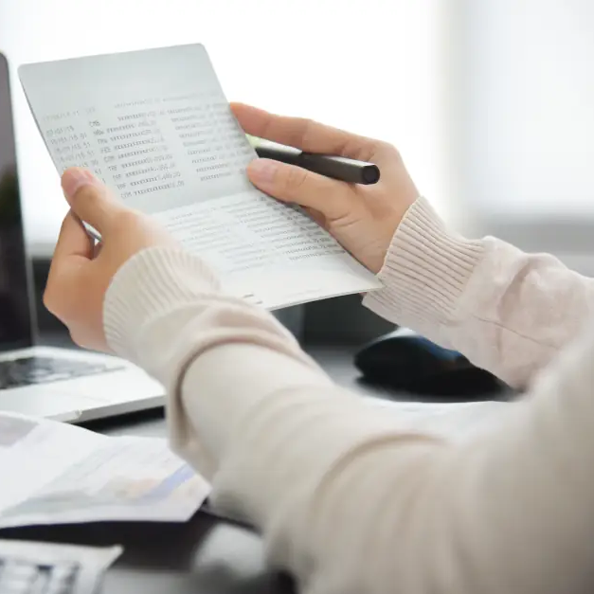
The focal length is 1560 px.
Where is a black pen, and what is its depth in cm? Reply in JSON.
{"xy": [312, 165], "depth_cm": 87.4}
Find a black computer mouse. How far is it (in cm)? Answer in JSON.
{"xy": [422, 368], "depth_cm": 95.2}
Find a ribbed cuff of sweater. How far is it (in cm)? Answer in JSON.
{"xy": [423, 271], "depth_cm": 85.0}
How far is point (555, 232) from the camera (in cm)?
121.7
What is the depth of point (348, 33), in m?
1.257
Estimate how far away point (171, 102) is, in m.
0.850
